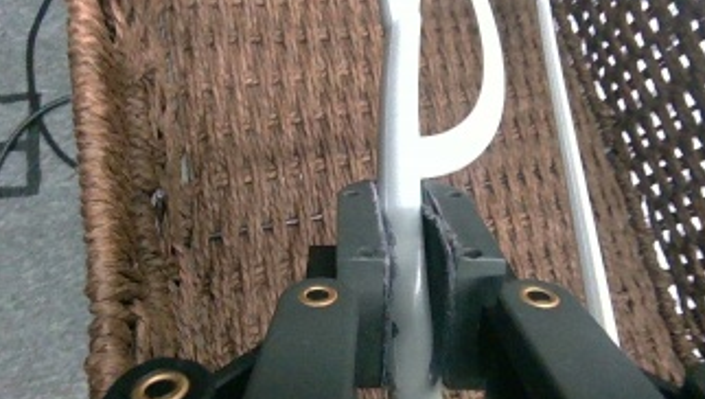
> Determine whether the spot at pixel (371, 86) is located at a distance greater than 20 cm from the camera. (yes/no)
yes
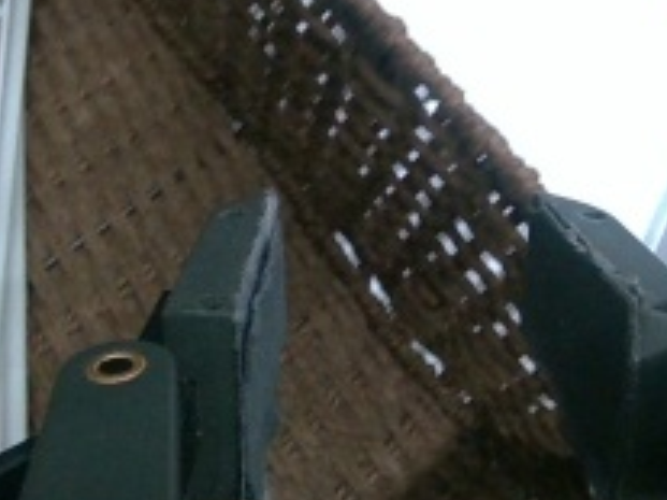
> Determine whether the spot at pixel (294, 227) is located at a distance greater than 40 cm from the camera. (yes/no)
no
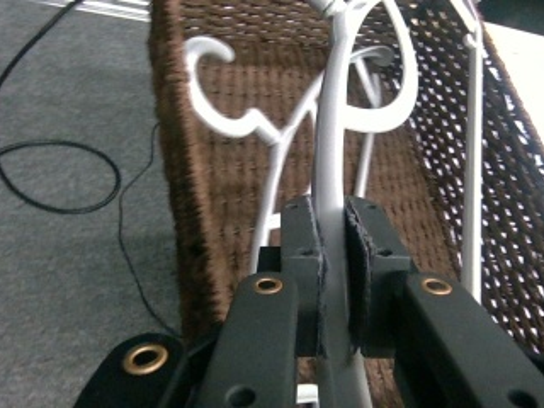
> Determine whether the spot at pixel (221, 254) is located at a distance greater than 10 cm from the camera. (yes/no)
yes
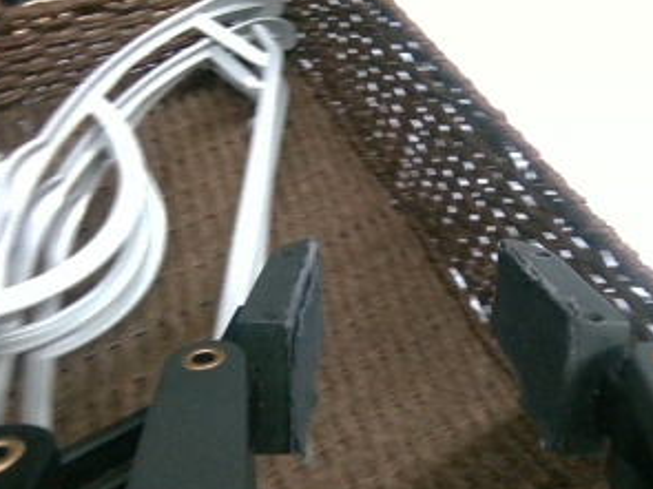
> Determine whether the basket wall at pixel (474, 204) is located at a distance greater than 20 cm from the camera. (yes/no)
yes
